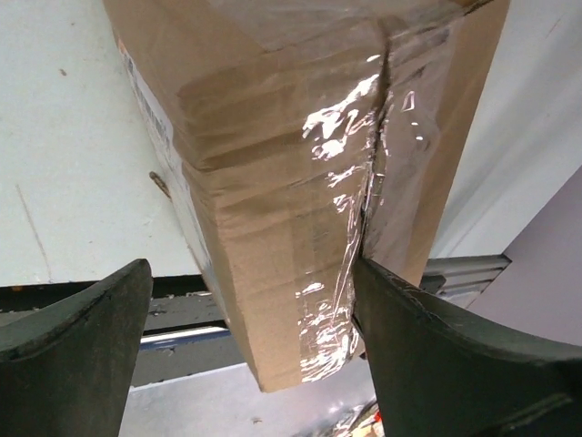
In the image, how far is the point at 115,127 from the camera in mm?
196

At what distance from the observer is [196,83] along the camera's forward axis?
0.081 meters

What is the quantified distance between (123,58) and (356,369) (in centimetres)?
63.3

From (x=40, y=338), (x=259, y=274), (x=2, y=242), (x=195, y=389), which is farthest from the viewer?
(x=195, y=389)

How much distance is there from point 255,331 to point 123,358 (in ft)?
0.172

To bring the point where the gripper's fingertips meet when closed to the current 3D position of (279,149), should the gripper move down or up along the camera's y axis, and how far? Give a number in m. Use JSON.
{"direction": "up", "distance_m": 0.035}

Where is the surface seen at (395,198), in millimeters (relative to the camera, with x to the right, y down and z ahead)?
(35, -7, 135)

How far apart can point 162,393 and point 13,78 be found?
0.332 m

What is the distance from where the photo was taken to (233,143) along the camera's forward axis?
93 mm

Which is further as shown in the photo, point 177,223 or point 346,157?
point 177,223

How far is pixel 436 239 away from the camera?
504mm

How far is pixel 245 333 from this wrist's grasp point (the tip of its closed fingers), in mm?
27

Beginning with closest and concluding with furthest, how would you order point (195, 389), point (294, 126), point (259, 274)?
point (294, 126)
point (259, 274)
point (195, 389)

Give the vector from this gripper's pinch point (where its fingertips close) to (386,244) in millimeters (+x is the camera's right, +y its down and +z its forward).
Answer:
(51, -8, 3)

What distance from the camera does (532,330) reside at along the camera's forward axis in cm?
69.4

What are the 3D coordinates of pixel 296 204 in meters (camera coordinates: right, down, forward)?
(0.001, -0.004, 0.114)

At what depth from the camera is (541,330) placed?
26.96 inches

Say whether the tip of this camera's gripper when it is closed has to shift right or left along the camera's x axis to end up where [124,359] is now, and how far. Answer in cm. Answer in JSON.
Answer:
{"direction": "left", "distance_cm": 3.5}

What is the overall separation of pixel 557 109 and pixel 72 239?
1.620 feet

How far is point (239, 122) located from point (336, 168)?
3.3 cm

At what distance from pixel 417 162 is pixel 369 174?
2.1 centimetres

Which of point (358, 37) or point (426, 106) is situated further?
point (426, 106)

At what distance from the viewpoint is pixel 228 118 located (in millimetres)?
88

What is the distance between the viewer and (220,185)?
9.9 centimetres

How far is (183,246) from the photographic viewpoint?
277 mm

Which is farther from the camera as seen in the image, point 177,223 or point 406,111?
point 177,223

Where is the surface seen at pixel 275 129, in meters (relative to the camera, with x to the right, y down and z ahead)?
(-0.004, -0.021, 0.095)
